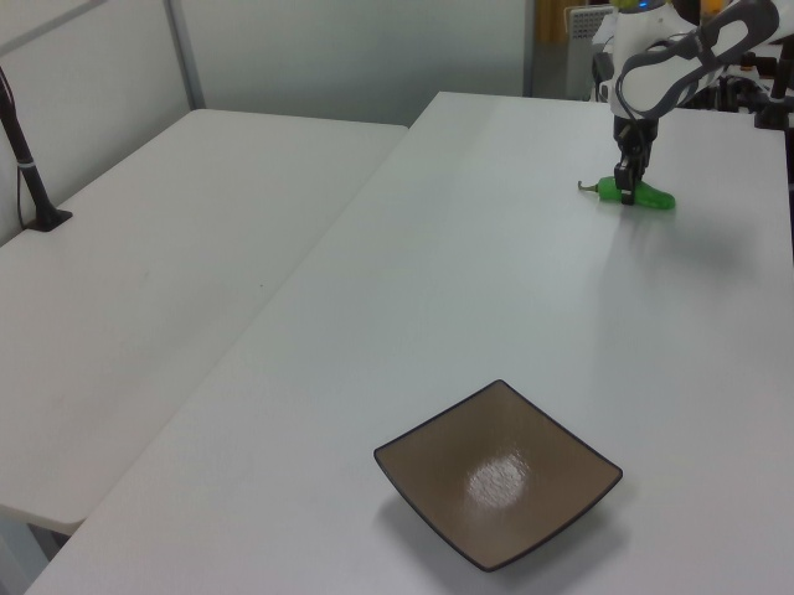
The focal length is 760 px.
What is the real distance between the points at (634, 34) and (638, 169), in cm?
25.4
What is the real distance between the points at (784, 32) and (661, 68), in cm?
16.5
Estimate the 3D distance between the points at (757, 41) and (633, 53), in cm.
24.2
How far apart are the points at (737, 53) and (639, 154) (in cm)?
33.2
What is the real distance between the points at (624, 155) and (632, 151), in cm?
1.5
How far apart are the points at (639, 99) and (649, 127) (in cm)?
17.4
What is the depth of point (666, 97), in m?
1.122
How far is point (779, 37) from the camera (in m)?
1.008
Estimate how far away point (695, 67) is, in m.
1.072
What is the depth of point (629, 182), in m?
1.351
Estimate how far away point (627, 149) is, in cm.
133.4
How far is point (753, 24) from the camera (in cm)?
99.4
